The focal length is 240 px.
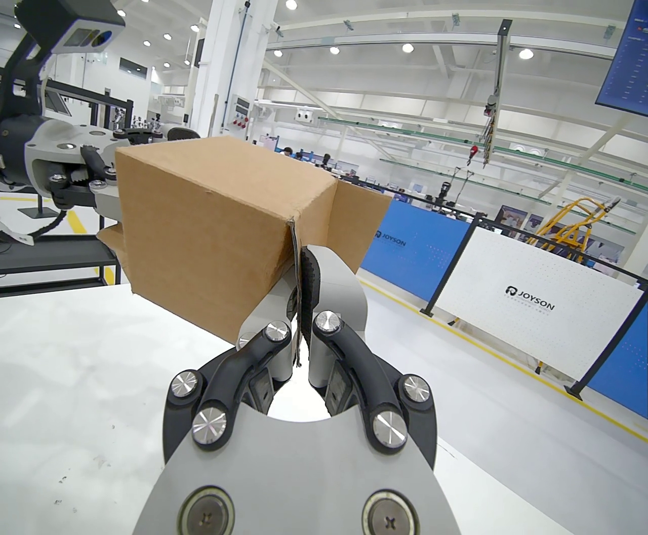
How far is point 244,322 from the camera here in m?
0.09

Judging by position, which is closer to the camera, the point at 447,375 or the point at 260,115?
the point at 447,375

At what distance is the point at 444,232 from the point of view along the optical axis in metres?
2.44

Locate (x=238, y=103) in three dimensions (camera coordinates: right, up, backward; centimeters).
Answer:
(-110.0, 237.6, -378.5)

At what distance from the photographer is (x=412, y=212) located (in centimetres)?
259.1

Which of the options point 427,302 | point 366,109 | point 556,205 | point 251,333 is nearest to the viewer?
point 251,333

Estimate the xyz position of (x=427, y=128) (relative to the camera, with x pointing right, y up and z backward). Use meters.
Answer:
(2.411, 2.675, -4.977)

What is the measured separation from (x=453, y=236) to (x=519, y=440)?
5.474 feet

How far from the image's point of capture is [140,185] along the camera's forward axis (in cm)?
10.7

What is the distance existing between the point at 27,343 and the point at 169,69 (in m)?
7.04

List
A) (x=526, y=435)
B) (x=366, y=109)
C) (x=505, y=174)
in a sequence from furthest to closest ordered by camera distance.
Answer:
1. (x=366, y=109)
2. (x=505, y=174)
3. (x=526, y=435)

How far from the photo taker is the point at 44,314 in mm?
388

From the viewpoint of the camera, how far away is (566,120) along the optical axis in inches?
143.37

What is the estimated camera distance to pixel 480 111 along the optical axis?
4255mm

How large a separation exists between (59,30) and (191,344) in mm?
417

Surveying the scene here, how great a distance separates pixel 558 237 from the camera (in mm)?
2052

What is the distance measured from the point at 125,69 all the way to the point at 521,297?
7.47m

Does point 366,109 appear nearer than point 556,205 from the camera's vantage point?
No

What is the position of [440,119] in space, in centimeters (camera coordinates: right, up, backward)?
(256.5, 274.5, -474.7)

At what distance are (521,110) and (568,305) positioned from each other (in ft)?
12.30

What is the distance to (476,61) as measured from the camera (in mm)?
3673

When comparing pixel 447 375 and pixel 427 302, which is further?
pixel 427 302

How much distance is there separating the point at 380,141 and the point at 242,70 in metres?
3.10
